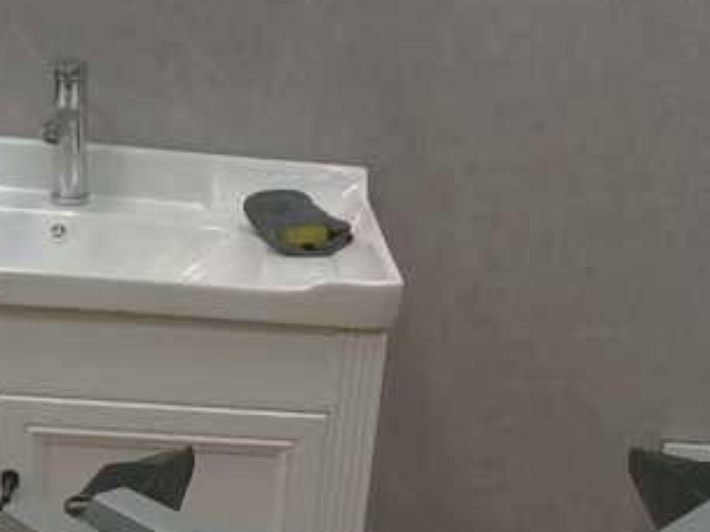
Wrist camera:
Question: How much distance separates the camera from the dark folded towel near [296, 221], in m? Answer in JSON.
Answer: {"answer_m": 1.11}

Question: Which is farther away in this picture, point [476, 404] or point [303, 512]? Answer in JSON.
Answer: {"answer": "point [476, 404]"}

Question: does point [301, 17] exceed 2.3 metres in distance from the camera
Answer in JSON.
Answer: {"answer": false}

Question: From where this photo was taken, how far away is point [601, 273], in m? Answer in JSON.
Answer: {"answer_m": 1.42}

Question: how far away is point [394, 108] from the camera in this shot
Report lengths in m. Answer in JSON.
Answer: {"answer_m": 1.32}

